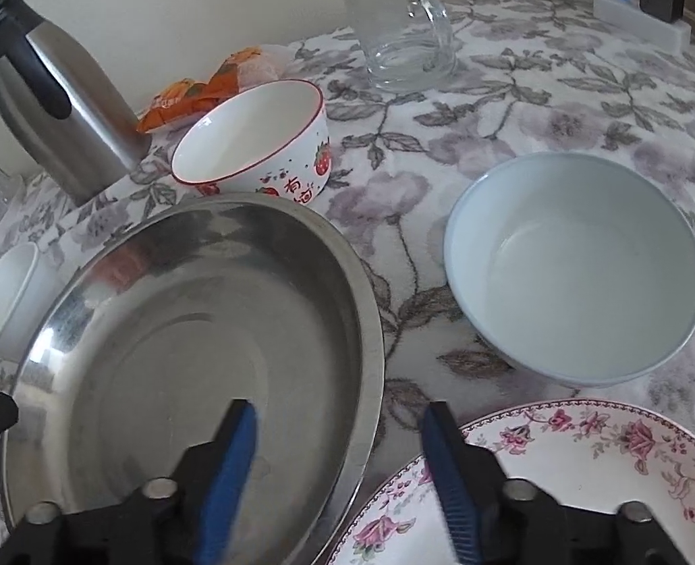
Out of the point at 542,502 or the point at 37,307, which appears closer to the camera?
the point at 542,502

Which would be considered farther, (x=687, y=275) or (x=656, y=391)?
(x=656, y=391)

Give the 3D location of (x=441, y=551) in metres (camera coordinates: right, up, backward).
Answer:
(0.040, -0.110, -0.141)

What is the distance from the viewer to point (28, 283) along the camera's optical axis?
0.256m

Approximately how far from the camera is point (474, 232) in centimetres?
17.8

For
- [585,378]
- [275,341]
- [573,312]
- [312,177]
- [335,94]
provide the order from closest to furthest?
[585,378] < [573,312] < [275,341] < [312,177] < [335,94]

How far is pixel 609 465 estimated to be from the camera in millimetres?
134

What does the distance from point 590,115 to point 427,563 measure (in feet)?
0.994

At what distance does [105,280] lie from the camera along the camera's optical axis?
23.6 centimetres

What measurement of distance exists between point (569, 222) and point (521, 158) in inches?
1.53

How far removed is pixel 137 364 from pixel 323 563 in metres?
0.150

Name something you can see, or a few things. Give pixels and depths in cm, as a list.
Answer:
- plain pale grey-blue bowl (577,271): 17.5 cm
- white bowl (261,142): 32.1 cm

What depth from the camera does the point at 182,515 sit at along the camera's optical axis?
0.223ft

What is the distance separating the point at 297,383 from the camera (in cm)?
18.0

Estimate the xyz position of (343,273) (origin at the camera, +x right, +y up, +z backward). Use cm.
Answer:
(-0.1, 0.4, -16.7)

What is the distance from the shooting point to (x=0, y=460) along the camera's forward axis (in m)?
0.160

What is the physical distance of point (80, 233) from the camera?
0.366 meters

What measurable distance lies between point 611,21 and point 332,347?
1.537 ft
